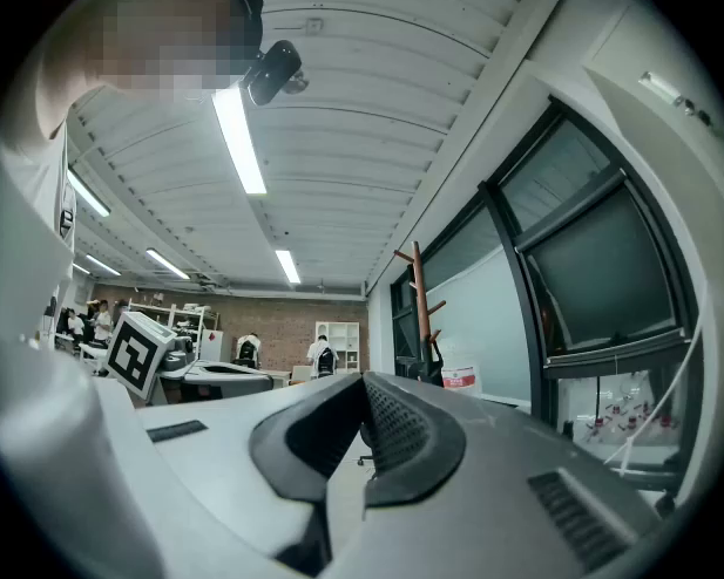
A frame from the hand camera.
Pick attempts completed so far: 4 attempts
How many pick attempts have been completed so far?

So far, 4 pick attempts have been completed.

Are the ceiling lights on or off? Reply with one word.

On

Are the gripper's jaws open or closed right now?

The gripper is closed, or very nearly so, with its fingertips meeting.

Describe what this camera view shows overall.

A fisheye view looks out over a gripper into a large indoor workspace with a white ceiling, long strip lights and a brick wall at the back. Dark-framed windows run along the right side, and a wooden coat rack stands near them. Several people are in the room, including one close to the camera at the upper left with a blurred face.

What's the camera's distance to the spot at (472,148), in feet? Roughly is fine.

3

